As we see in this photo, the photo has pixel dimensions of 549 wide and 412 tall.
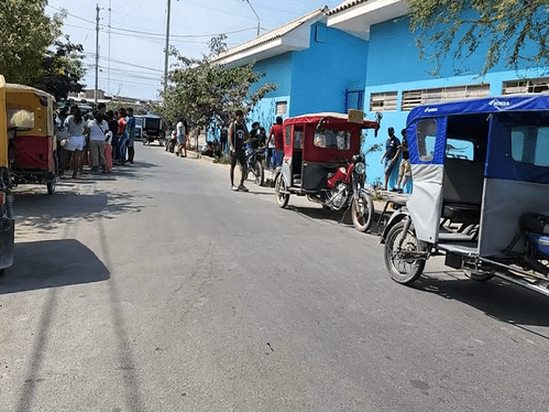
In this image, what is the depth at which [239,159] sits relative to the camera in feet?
46.2

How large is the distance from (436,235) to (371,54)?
11.8 m

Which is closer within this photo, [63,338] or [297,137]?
[63,338]

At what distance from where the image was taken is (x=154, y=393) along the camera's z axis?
11.1 feet

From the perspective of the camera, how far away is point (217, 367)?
3.77 meters

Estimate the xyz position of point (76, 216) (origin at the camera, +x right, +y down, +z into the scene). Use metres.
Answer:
(-3.62, 0.19, 9.43)

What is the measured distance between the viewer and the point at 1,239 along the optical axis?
5.78m

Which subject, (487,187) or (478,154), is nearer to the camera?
(487,187)

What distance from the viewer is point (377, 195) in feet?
44.4

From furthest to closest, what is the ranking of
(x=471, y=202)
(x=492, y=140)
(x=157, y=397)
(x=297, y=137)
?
(x=297, y=137) → (x=471, y=202) → (x=492, y=140) → (x=157, y=397)

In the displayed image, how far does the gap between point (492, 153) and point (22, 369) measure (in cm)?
463

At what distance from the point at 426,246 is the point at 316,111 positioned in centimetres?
1731

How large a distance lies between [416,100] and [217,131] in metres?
18.8

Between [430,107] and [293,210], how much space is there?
613 centimetres

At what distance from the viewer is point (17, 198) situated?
11.1 meters

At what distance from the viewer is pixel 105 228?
8.52 m

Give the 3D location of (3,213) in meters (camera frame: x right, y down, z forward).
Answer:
(-3.06, 0.08, 5.83)

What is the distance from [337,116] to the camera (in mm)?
10906

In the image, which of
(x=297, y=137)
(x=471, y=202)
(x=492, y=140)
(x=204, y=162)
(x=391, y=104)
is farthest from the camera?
(x=204, y=162)

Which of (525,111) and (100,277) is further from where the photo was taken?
(100,277)

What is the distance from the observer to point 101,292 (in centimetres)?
537

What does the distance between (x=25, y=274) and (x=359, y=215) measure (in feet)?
19.8

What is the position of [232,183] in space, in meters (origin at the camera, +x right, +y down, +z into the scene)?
(-1.19, -0.64, 14.63)
